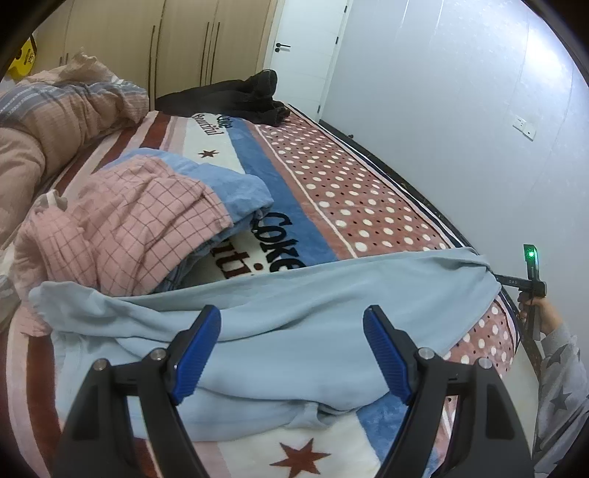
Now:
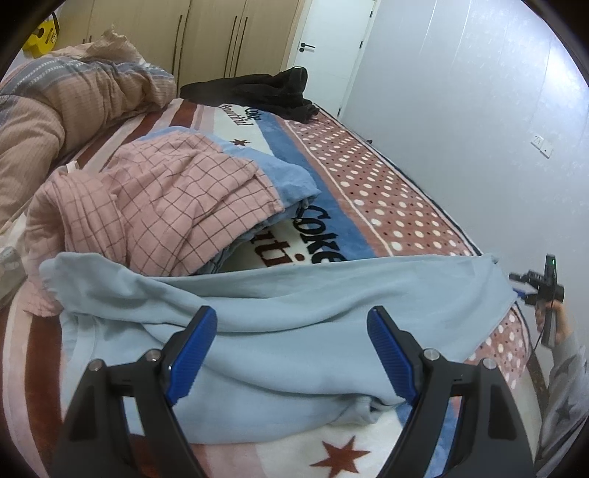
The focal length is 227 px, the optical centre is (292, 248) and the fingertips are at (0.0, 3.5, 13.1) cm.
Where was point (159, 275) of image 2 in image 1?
[123, 296]
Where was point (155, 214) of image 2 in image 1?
[115, 242]
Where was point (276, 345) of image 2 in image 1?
[231, 352]
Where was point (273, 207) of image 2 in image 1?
[219, 224]
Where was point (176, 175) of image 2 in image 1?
[132, 203]
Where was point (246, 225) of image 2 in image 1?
[192, 246]
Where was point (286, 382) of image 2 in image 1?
[241, 387]
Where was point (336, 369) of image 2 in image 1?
[292, 374]
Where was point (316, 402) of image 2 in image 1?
[267, 406]
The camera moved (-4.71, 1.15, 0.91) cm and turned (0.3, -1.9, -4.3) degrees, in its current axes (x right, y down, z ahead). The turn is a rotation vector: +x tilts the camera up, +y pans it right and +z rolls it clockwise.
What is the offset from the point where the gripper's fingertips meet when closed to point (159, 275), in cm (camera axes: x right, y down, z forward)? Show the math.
Match in image 1: (123, 296)
Lens distortion: too large to triangulate
Estimated depth ≈ 16.1 cm
Right of the camera ≈ -10.9 cm
Down from the camera ≈ 2.3 cm
From the fingertips = (right, down, depth) - fingertips = (-10.9, 2.3, 16.1) - (0.0, 3.5, 13.1) = (-10.9, -1.2, 3.0) cm
Is that point where the fingertips would close? no
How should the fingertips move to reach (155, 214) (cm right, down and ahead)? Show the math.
Match in image 1: (115, 242)
Lens distortion: too large to triangulate
Estimated depth ≈ 16.2 cm
Right of the camera ≈ -11.4 cm
Down from the camera ≈ -2.8 cm
From the fingertips = (right, down, depth) - fingertips = (-11.4, -2.8, 16.2) - (0.0, 3.5, 13.1) = (-11.4, -6.3, 3.1) cm
Is that point where the fingertips would close? no
